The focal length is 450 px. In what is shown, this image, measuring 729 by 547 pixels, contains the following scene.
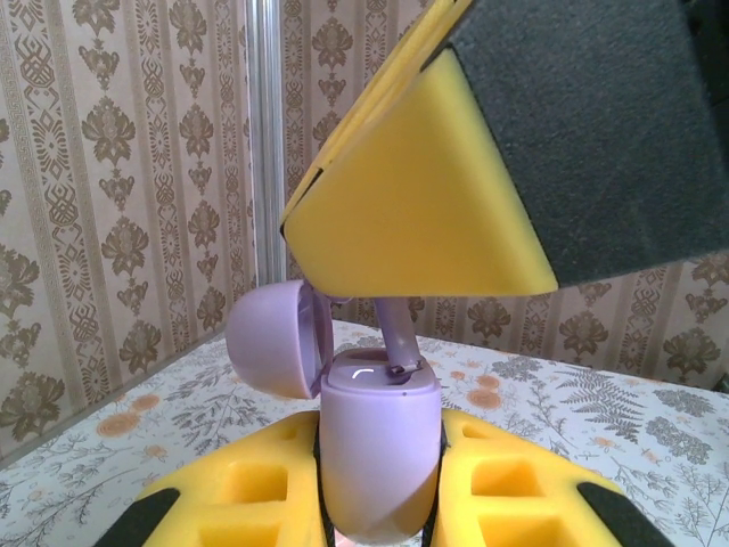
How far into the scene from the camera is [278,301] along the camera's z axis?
73 millimetres

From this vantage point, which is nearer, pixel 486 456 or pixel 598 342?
pixel 486 456

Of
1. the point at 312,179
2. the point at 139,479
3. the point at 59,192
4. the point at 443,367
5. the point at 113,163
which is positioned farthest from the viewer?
the point at 443,367

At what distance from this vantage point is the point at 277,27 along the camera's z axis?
0.701 meters

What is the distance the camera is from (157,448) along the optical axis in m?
0.434

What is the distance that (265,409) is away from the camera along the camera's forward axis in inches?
19.69

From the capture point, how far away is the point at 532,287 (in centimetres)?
6.0

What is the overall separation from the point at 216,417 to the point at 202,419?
0.015 meters

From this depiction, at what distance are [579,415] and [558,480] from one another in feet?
1.670

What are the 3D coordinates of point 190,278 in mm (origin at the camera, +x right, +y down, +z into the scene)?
(-263, 6, 655)

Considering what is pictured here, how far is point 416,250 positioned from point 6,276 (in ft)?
1.646

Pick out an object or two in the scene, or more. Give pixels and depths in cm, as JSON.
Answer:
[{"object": "earbud", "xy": [396, 337], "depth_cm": 7.3}, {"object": "open charging case", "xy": [382, 445], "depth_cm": 6.6}]

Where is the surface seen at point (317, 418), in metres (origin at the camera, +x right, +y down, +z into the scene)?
(-0.010, 0.028, 0.086)

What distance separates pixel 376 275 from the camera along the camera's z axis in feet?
0.226

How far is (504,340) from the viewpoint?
717mm

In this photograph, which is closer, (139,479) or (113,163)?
(139,479)

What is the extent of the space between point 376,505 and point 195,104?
2.160 feet

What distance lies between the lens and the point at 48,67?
42.9cm
